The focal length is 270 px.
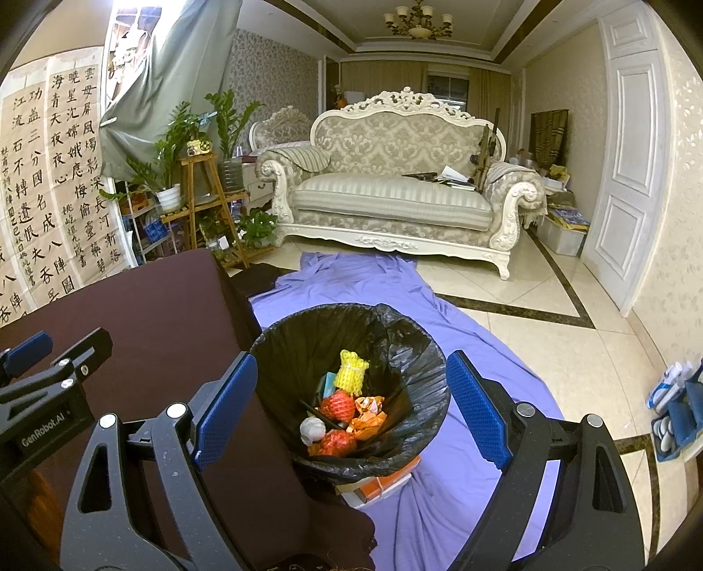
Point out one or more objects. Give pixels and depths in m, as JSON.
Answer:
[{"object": "trash bin", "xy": [281, 347], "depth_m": 0.396}]

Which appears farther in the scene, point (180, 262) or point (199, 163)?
point (199, 163)

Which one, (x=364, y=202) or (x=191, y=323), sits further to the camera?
(x=364, y=202)

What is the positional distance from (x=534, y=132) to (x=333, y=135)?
296.9 cm

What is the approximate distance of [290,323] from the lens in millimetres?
408

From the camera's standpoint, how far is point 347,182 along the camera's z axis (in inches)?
63.24

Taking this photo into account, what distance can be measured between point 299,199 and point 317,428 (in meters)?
1.57

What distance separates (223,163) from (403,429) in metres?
1.58

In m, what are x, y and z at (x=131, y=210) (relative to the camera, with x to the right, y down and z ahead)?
(-1.264, -0.422, 1.118)

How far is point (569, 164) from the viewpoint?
204.0cm

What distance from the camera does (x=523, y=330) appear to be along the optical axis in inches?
45.45

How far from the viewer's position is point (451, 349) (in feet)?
3.50

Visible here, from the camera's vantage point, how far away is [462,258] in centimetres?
174.2

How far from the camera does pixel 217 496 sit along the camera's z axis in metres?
0.13

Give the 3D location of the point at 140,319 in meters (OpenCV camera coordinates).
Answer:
(-0.293, 0.049, 0.289)

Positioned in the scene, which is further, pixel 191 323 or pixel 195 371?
pixel 191 323

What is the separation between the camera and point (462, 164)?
1.82 meters

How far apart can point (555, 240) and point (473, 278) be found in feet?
3.91
